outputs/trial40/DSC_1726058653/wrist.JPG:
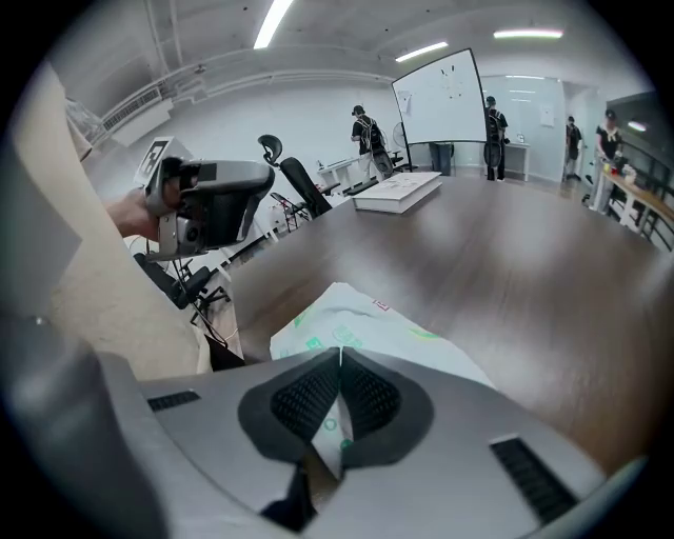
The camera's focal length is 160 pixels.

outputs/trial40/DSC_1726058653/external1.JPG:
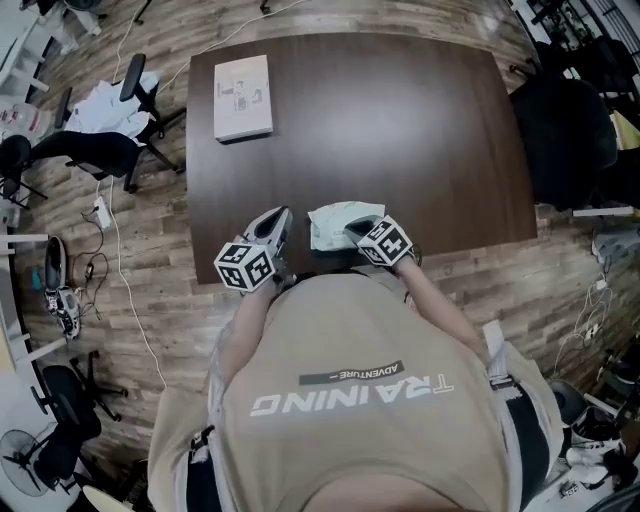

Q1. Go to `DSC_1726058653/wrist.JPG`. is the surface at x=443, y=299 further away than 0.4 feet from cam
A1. yes

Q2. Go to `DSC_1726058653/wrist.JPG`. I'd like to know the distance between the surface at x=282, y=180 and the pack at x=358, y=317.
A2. 11.0 feet

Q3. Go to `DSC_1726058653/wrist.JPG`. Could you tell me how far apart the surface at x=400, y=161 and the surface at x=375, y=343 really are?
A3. 17.7 feet

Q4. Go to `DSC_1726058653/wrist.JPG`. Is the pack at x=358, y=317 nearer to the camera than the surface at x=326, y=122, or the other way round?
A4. the pack at x=358, y=317

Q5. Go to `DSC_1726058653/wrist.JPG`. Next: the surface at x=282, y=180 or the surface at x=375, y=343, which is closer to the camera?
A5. the surface at x=375, y=343

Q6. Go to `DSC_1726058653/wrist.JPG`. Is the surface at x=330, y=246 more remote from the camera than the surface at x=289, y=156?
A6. no

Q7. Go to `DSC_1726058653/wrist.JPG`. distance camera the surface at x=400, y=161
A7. 13.2 feet

